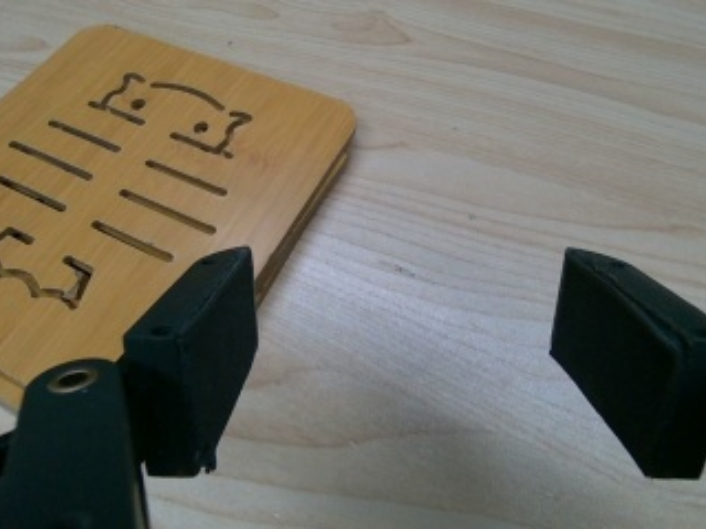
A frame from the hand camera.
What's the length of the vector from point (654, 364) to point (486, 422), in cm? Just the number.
8.2

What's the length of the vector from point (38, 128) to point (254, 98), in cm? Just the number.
8.8

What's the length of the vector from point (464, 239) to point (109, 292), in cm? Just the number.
12.2

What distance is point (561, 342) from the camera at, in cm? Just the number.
9.4

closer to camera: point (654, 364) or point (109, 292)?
point (654, 364)

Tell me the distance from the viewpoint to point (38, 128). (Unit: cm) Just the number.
19.7

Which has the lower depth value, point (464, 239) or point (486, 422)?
point (486, 422)

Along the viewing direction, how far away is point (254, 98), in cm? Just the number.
19.8

